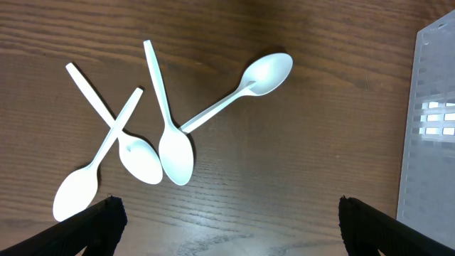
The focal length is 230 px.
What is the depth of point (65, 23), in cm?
26.3
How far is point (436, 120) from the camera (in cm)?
22.7
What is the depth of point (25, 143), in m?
0.263
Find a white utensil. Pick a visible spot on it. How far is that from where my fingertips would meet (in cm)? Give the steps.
Where the fingertips would meet: pixel (227, 210), depth: about 9.5 cm
White utensil: pixel (76, 192), depth: about 25.6 cm
Ahead = object depth - fingertip depth = 25.6 - 9.5 = 16.1 cm
Right of the fingertips: about -17.1 cm
Down from the fingertips: about 3.8 cm
Straight-line distance = sqrt(ahead^2 + right^2 + down^2) = sqrt(16.1^2 + (-17.1)^2 + 3.8^2) = 23.8 cm
